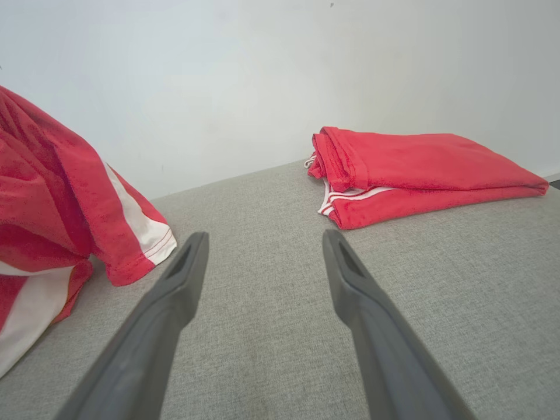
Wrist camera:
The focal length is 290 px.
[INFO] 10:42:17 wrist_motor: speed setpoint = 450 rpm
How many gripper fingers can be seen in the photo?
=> Two gripper fingers can be seen.
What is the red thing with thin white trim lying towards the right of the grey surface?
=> It is a folded piece of red fabric, probably a garment.
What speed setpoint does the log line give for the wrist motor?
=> The speed setpoint is 450 rpm.
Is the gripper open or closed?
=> It is open.
distance from point (68, 239) to the spot at (415, 171) in millimetres? Tell me briefly.
=> roughly 320 mm
is point (532, 39) behind the spot at (415, 171) depth-wise
Return a boolean.
=> true
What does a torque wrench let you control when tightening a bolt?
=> It lets you control how much turning force is applied to the bolt.
